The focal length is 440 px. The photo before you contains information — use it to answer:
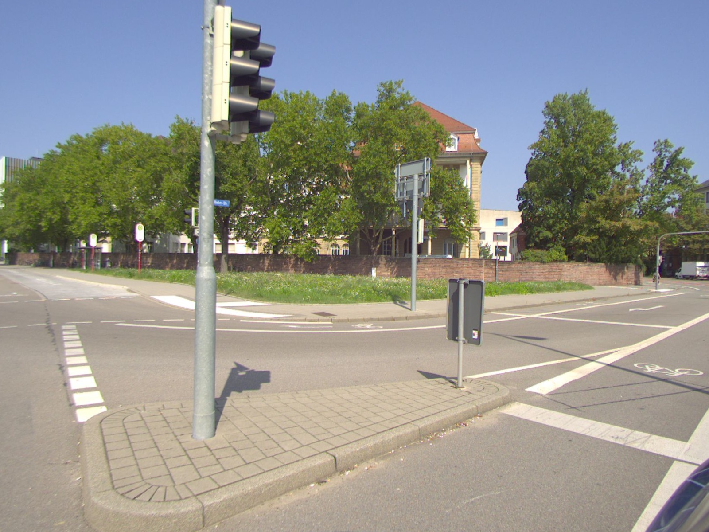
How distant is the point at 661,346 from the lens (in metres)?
8.94

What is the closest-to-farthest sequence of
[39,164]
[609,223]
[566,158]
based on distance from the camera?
[609,223]
[566,158]
[39,164]

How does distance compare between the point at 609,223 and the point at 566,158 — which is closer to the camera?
the point at 609,223

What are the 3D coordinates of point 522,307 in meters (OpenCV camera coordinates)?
(7.02, 1.66, 18.54)

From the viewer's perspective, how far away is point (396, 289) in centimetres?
2021

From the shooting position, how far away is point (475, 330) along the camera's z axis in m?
11.3

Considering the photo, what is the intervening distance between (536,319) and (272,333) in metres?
8.57

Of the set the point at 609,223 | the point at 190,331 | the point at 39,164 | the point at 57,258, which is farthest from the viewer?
the point at 57,258

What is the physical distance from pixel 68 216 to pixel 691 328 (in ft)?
183

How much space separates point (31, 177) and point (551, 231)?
73972mm

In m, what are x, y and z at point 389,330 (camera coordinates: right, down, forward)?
(0.86, 1.52, 10.83)

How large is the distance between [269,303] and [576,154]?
49126mm

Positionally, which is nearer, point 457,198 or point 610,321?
point 610,321

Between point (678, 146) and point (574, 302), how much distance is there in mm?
37059

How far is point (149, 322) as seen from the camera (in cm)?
1045

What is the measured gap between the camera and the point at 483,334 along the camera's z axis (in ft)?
34.3

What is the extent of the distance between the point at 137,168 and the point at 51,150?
27193 mm

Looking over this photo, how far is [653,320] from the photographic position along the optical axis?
1384 centimetres

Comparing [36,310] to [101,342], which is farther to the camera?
[36,310]

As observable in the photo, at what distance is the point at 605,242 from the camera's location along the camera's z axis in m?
45.8

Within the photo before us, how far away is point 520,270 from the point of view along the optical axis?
4344 cm

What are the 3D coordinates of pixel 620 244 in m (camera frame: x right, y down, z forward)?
(27.46, -2.19, 45.92)

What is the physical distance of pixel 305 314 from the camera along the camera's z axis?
1323 centimetres
